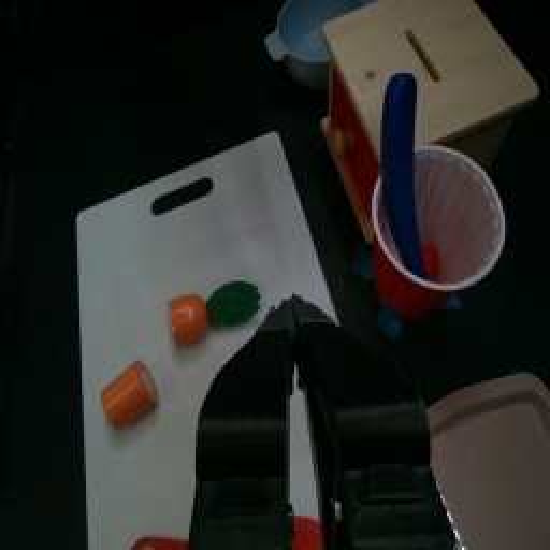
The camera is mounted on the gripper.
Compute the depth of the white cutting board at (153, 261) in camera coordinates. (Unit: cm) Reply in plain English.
The depth is 40 cm.
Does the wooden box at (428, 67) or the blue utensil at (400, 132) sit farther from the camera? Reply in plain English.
The wooden box is further away.
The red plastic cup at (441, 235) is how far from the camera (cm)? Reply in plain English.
Approximately 32 cm.
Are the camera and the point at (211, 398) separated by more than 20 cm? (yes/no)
No.
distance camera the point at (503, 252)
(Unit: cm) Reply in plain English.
Close to 36 cm.
